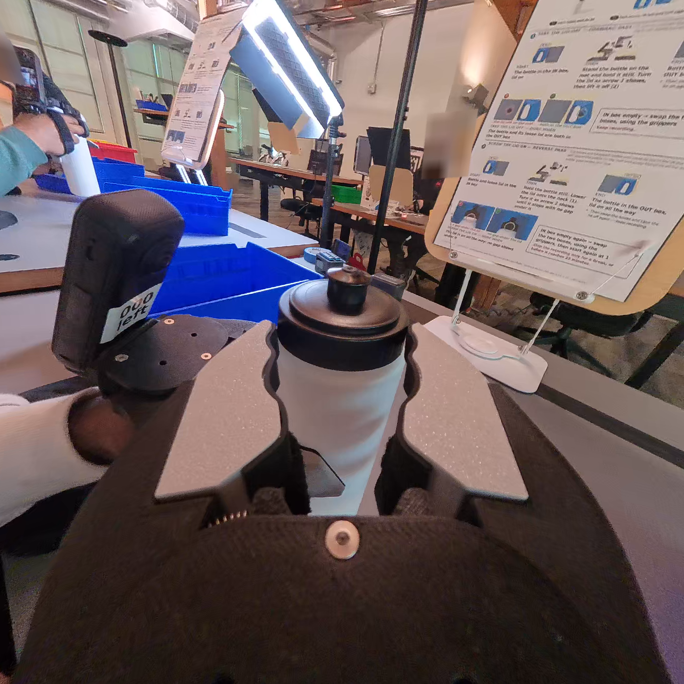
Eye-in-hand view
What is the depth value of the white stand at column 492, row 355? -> Maybe 53.3 cm.
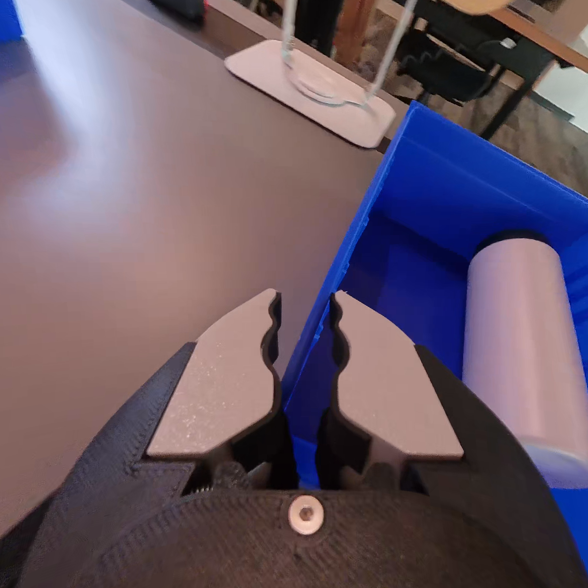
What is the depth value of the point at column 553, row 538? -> Maybe 4.7 cm.
